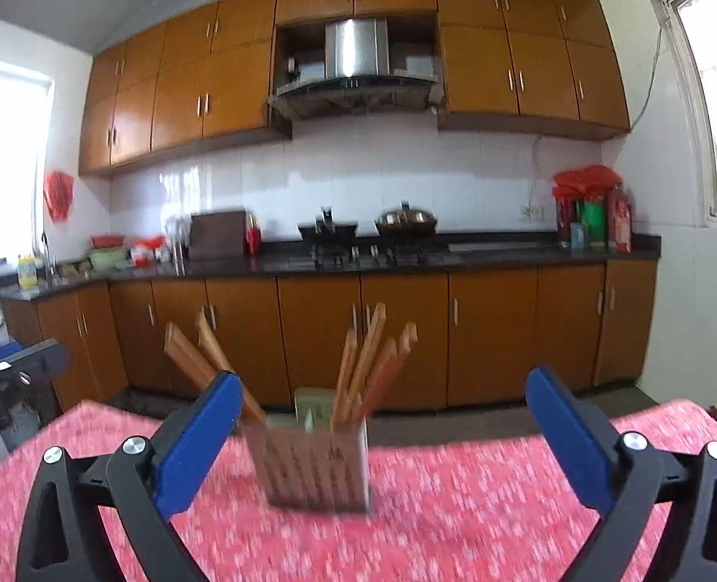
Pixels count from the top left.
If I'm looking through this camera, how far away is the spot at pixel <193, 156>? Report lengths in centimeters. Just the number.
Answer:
185
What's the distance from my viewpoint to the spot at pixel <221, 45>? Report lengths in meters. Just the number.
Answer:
1.40
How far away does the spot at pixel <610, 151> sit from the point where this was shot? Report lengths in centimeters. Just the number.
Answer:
150
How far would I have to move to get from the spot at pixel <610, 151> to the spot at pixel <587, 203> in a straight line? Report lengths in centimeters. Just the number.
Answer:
45
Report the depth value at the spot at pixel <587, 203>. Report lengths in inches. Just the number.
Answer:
58
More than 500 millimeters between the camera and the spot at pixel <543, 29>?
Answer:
Yes.
